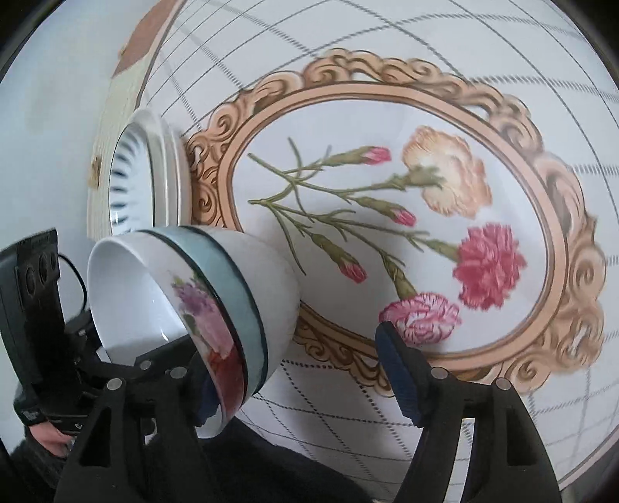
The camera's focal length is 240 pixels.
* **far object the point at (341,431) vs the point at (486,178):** the point at (341,431)
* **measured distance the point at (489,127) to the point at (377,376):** 16 cm
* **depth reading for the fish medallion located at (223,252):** no fish medallion in view
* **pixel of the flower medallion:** (387,232)
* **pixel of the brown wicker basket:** no brown wicker basket visible
